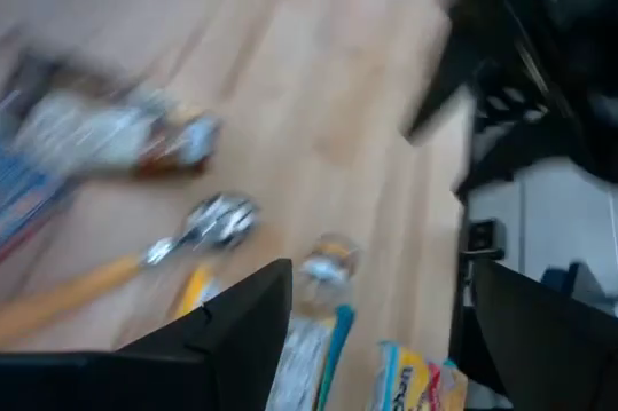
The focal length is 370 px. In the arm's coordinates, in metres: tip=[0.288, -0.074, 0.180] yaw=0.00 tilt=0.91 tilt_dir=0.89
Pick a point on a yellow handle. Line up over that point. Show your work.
Yellow handle: at (10, 319)
Going straight down, the gripper lands at: (188, 304)
Offset right in the picture ≈ -0.089 m
Offset up in the picture ≈ -0.012 m
Picture right, in the arm's axes = (cos(yaw), sin(yaw)) = (cos(0.00), sin(0.00)) = (1.000, 0.000)
Picture up, in the arm's axes = (-sin(yaw), cos(yaw)) = (0.000, 1.000)
Move = offset right × picture right + offset up × picture up = -0.089 × (1.000, 0.000) + (-0.012) × (0.000, 1.000) = (-0.089, -0.012) m
Target = tip + move = (0.288, -0.074) + (-0.089, -0.012) = (0.199, -0.086) m
Distance to move = √((-0.089)² + (-0.012)²) = 0.090 m
Lined up to begin with (within 0.02 m)? 0.090 ≥ 0.02, so no
